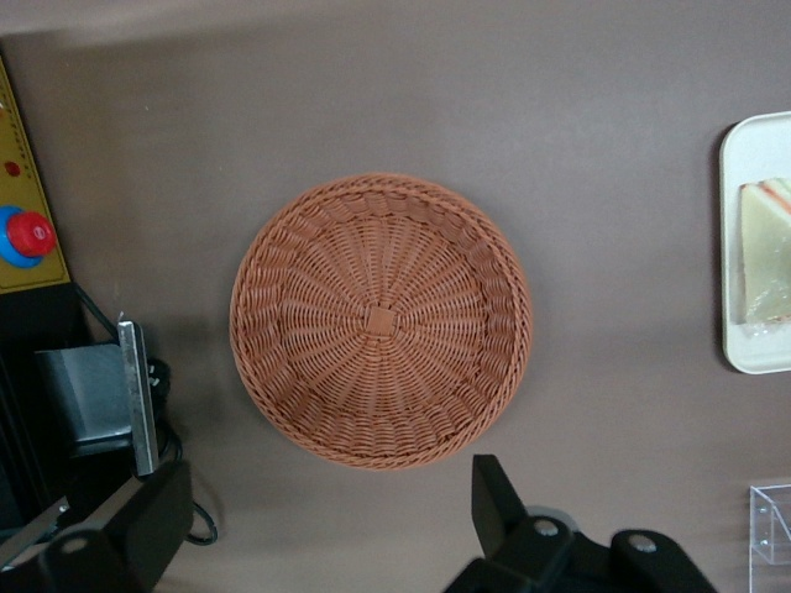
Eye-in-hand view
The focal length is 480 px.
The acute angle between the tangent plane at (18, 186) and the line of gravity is 4 deg.
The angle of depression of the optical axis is 81 deg.
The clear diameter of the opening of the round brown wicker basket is 274 mm.
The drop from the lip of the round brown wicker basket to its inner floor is 48 mm.
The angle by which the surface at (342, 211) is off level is 56 deg.
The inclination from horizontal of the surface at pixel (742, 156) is 0 deg.
